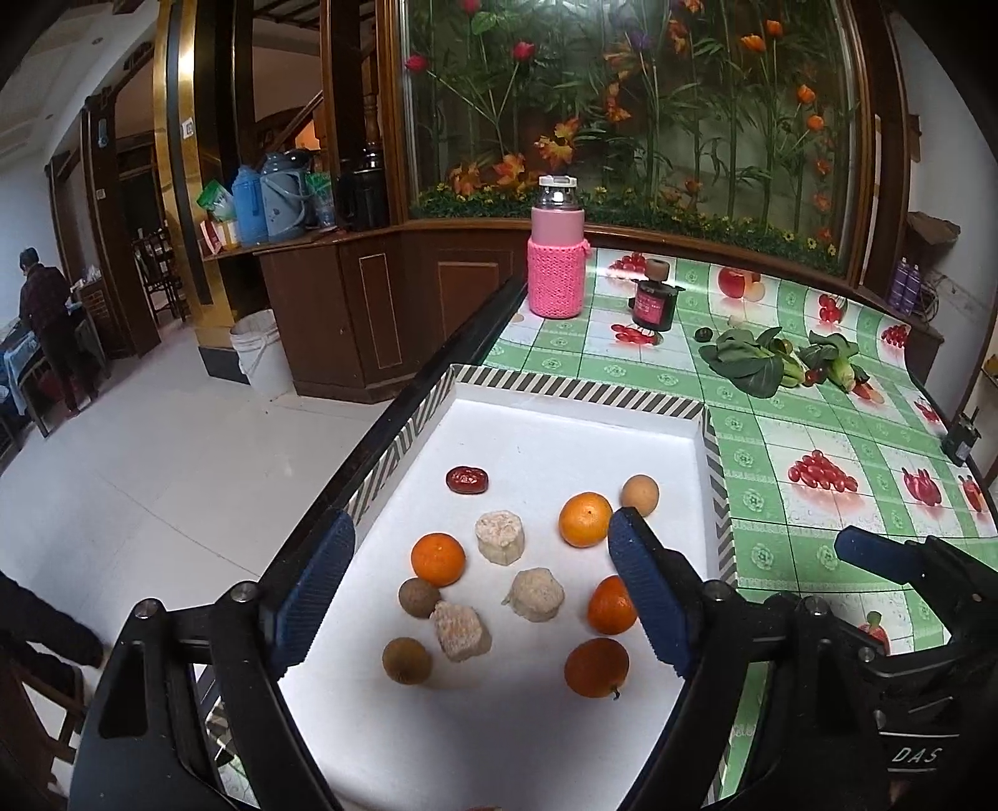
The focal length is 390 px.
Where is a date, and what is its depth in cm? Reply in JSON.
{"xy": [466, 480], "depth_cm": 25.9}
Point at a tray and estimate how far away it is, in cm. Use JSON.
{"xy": [497, 730], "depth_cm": 13.6}
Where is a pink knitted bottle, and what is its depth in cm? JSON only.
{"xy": [556, 246], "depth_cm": 43.8}
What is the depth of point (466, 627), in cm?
16.8
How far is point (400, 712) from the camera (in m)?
0.144
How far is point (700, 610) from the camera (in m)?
0.063
